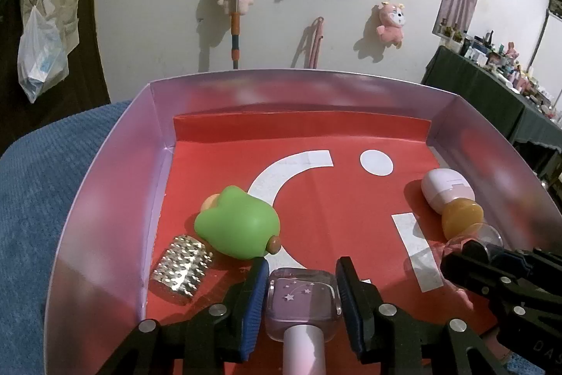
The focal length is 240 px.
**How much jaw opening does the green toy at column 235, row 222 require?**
Measured across, the green toy at column 235, row 222 comes to 3.3 cm.

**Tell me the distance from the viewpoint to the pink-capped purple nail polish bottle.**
Looking through the camera, the pink-capped purple nail polish bottle is about 10.1 cm away.

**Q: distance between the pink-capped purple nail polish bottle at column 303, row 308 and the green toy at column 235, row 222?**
The pink-capped purple nail polish bottle at column 303, row 308 and the green toy at column 235, row 222 sit about 5.2 cm from each other.

